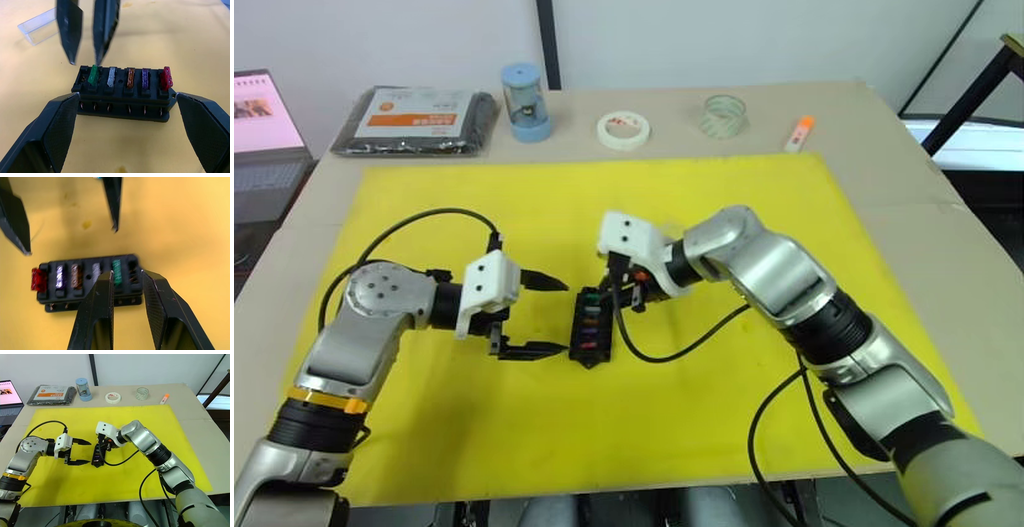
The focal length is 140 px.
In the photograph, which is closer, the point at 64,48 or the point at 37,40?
the point at 64,48

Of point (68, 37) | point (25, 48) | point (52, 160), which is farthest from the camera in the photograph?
point (25, 48)

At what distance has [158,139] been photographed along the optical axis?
0.126 m

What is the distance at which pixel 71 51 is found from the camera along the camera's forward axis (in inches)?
4.86

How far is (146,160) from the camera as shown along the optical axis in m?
0.117

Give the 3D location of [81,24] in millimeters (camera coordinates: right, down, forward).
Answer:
(-31, -57, 131)

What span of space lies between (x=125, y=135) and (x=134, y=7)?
23.8 cm

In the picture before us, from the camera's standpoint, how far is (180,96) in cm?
9.5

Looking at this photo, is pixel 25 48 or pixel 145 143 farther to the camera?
pixel 25 48

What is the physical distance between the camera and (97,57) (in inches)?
4.69

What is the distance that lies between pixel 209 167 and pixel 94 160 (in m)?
0.085

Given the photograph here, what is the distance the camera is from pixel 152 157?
118 millimetres

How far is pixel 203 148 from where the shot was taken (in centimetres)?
7.2

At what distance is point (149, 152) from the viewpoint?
0.394 feet

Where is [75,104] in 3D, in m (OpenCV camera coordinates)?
(-0.026, 0.012, 0.093)

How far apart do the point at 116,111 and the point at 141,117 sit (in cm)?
2.5

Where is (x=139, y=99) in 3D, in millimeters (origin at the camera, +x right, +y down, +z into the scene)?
(21, 11, 122)

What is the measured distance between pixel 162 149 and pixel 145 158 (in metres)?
0.017

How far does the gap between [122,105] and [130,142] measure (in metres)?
0.034

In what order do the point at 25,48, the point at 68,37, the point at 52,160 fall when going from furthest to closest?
the point at 25,48
the point at 68,37
the point at 52,160

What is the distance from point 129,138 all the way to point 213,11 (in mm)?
257

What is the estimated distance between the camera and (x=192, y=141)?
8.1 centimetres

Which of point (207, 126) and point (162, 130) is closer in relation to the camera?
point (207, 126)
